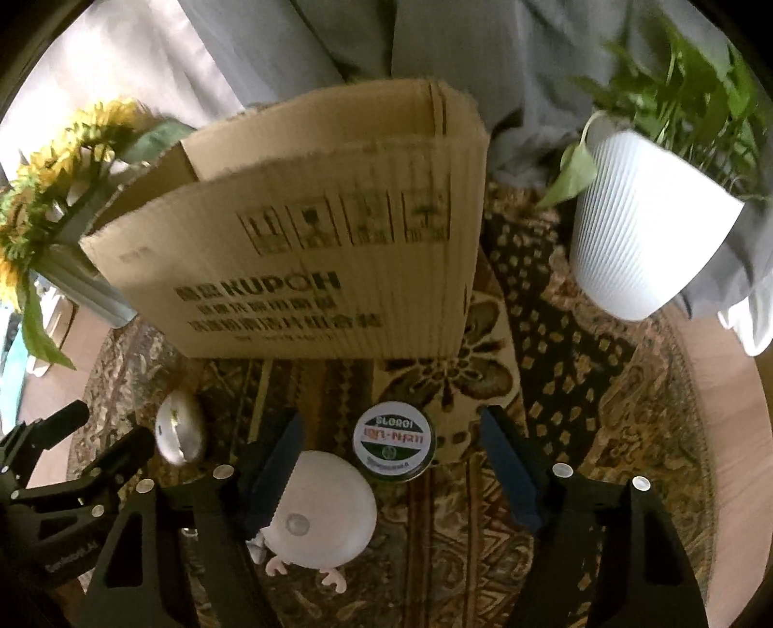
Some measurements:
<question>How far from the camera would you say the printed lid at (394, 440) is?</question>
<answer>6.3 in</answer>
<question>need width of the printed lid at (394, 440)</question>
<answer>1.8 in</answer>
